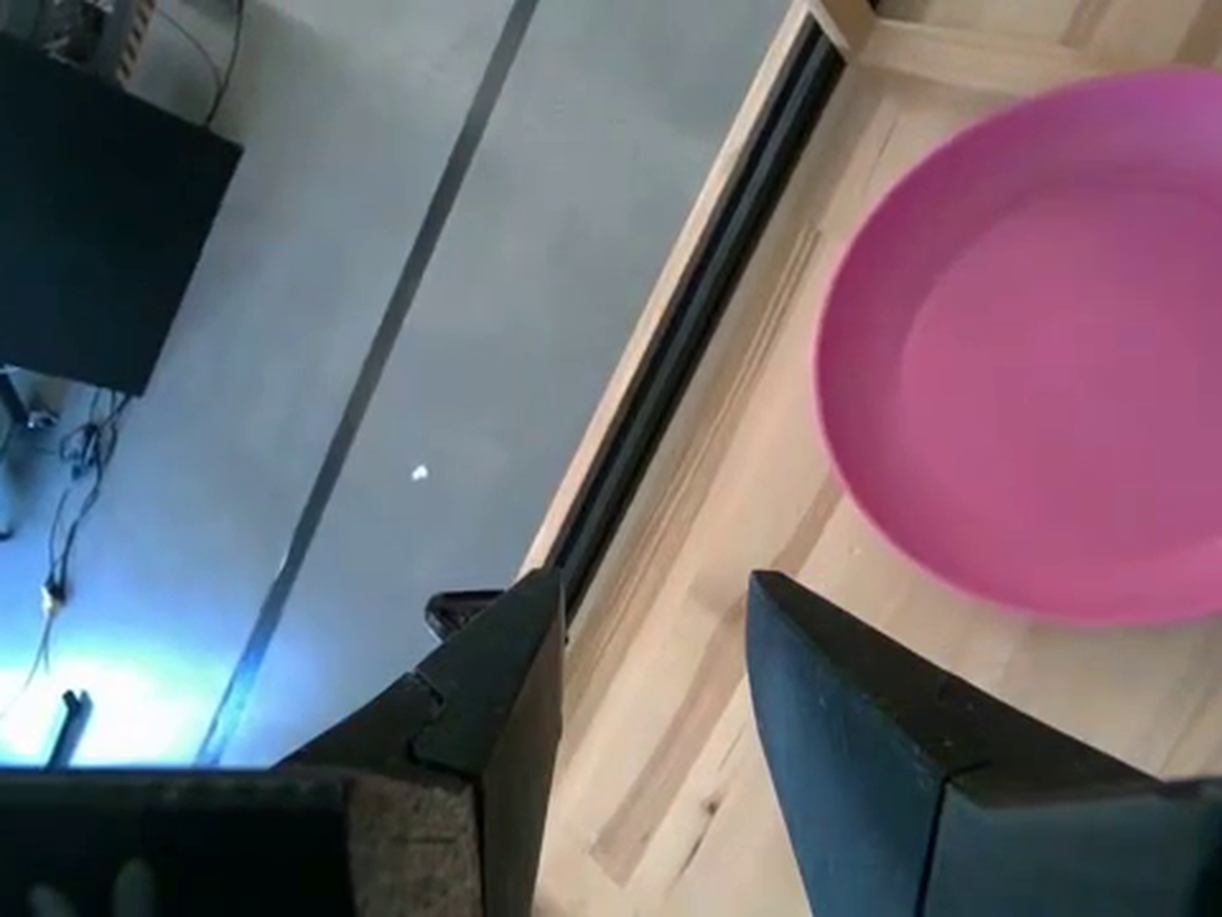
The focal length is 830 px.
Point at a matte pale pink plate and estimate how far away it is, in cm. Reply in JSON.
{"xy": [1108, 340], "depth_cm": 30.2}
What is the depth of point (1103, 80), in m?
0.289
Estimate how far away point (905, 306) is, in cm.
34.4
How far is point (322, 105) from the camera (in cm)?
224.8
